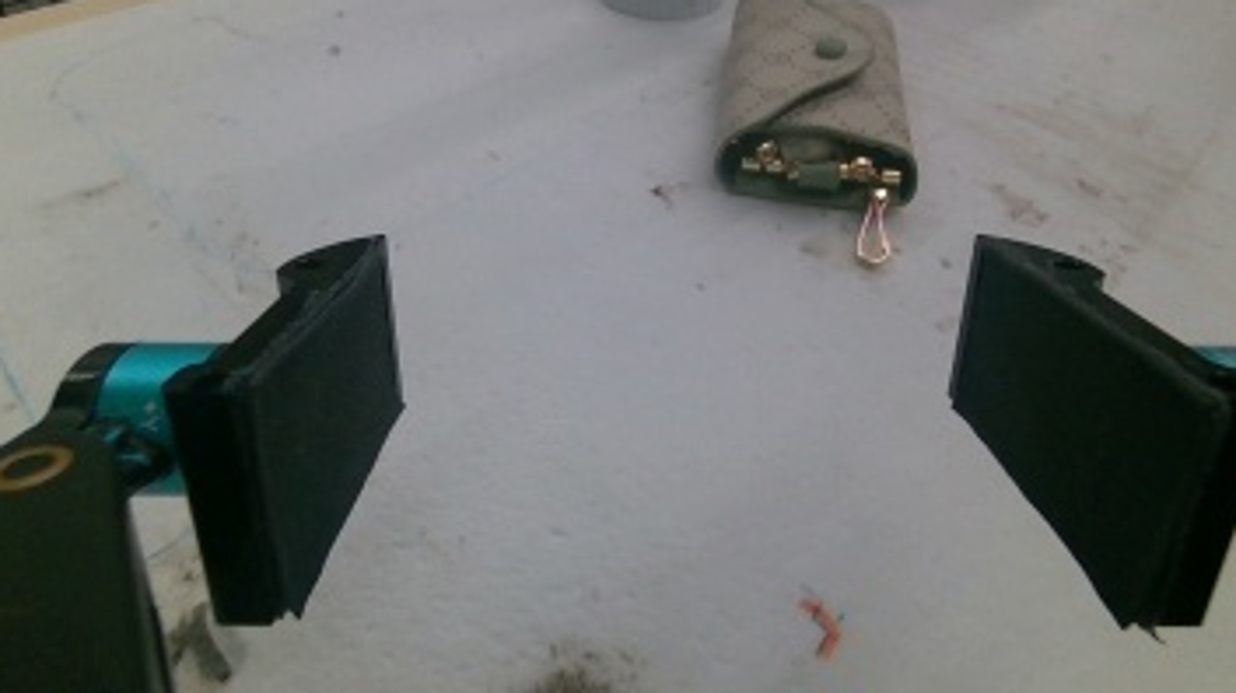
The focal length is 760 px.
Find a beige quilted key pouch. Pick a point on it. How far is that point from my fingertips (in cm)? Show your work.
Where the fingertips would meet: pixel (674, 323), depth ≈ 11.4 cm
Beige quilted key pouch: pixel (814, 124), depth ≈ 23.0 cm
Ahead = object depth − fingertip depth = 23.0 − 11.4 = 11.6 cm
Right of the fingertips ≈ 5.2 cm
Down from the fingertips ≈ -5.3 cm
Straight-line distance = √(ahead² + right² + down²) = √(11.6² + 5.2² + (-5.3)²) = 13.8 cm
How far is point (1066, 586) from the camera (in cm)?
15.3
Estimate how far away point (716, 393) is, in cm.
18.6
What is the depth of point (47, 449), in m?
0.06
